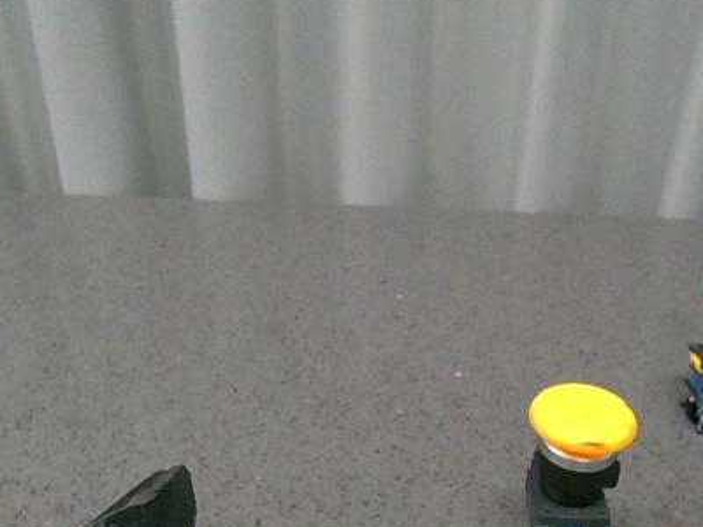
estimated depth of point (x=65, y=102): 67.3 cm.
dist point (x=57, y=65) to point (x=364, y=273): 33.9 cm.
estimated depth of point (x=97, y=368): 41.7 cm.
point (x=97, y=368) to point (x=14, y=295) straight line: 13.2 cm.
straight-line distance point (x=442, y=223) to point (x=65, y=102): 35.8 cm.
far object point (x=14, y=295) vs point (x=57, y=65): Point (x=57, y=65).
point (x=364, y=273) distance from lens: 53.9 cm.
